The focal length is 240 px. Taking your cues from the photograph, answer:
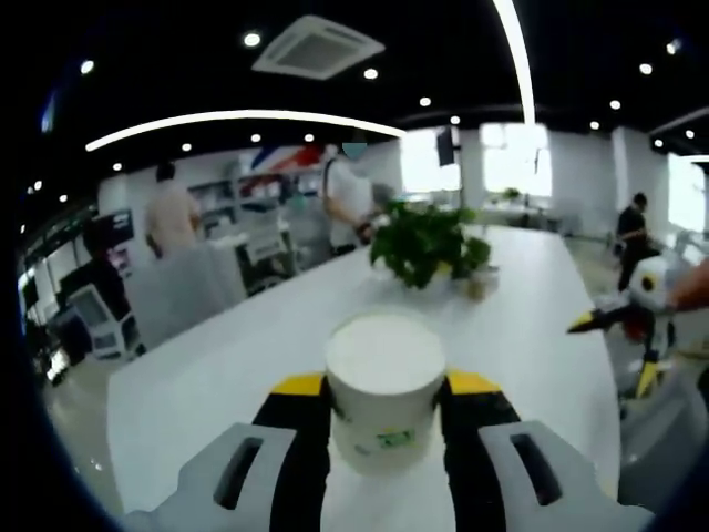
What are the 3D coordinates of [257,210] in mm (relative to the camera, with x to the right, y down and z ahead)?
(-2625, -1362, 4523)

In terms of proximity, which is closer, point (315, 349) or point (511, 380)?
point (511, 380)

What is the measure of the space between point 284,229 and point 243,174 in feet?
9.213

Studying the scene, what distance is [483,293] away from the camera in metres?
0.687

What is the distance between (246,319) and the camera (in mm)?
701

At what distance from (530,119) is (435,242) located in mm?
4690

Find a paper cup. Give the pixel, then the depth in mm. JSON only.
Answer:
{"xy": [386, 388], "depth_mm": 75}

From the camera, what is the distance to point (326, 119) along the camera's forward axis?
11.633 ft

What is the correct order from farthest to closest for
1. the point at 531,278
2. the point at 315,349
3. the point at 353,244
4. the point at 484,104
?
1. the point at 484,104
2. the point at 353,244
3. the point at 531,278
4. the point at 315,349

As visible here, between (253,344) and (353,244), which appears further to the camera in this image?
(353,244)

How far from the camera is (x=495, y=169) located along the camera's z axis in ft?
14.775

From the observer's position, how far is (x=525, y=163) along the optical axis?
4035 mm

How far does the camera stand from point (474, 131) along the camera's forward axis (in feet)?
14.549

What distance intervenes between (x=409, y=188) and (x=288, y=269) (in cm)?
415.0

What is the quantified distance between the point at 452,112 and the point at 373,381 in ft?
16.863

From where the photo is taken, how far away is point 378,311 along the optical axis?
69.0 centimetres

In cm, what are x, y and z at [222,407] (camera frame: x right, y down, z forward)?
(-32.7, 28.2, 35.3)

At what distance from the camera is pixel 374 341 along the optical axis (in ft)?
0.312
